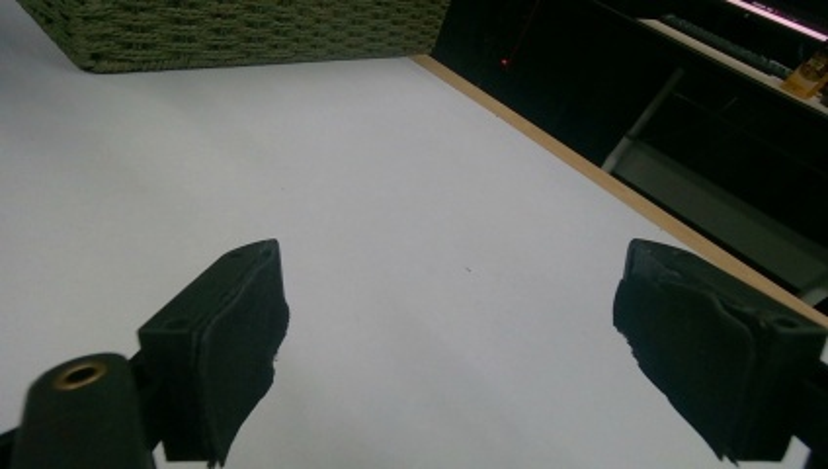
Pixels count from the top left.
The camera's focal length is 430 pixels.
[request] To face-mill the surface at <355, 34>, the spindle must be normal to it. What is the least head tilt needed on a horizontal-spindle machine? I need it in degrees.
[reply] 1°
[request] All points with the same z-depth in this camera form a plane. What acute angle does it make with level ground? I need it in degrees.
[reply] 52°
